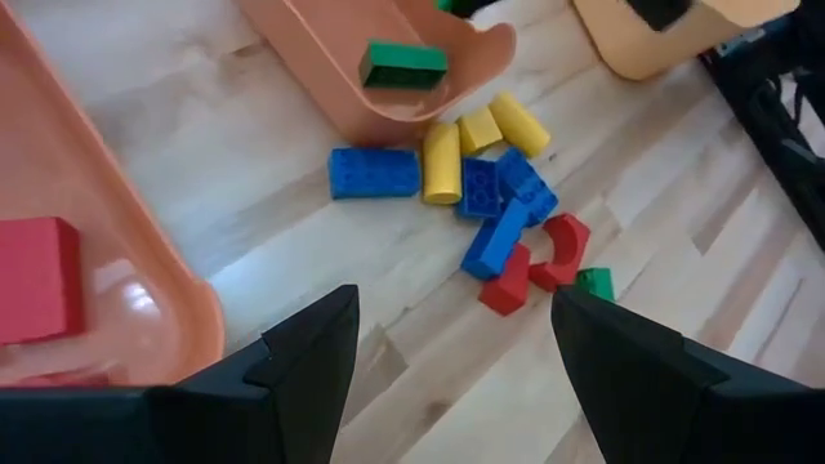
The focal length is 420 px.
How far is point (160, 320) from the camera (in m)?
0.247
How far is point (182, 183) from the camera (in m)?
0.271
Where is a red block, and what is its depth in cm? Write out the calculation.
Pixel: (41, 288)
Edge pixels: (41, 218), (41, 339)
Span in pixels = 339 − 218 = 121 px
Real span ≈ 6.1 cm
Distance from the camera = focal length × real span / span in pixels = 420 × 6.1 / 121 = 21.2 cm
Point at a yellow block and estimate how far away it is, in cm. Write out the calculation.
Pixel: (525, 134)
Edge pixels: (493, 101), (542, 150)
Span in pixels = √((542 − 493)² + (150 − 101)²) = 69 px
Real span ≈ 6.1 cm
Distance from the camera = focal length × real span / span in pixels = 420 × 6.1 / 69 = 37.1 cm
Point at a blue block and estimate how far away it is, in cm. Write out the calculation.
Pixel: (374, 173)
Edge pixels: (329, 174), (419, 170)
Span in pixels = √((419 − 329)² + (174 − 170)²) = 90 px
Real span ≈ 6.8 cm
Distance from the camera = focal length × real span / span in pixels = 420 × 6.8 / 90 = 31.7 cm
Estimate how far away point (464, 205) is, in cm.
32.6
